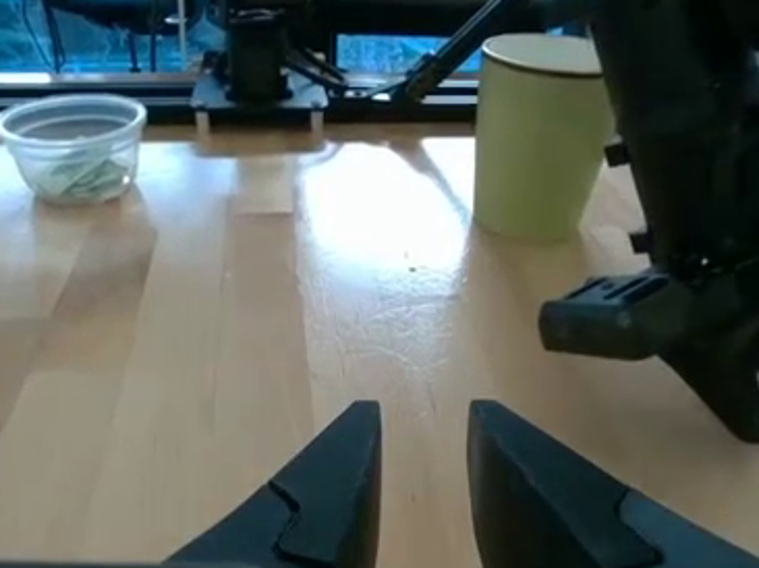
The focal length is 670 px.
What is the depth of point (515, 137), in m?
0.43
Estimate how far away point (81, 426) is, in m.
0.30
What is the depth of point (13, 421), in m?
0.30
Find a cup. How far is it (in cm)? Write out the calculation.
Pixel: (546, 112)
Endpoints: (478, 134), (609, 140)
Size in the image = √((609 − 478)² + (140 − 134)²) = 131 px
Actual size ≈ 8.2 cm
Distance from the camera = focal length × actual size / size in the image = 670 × 8.2 / 131 = 41.9 cm
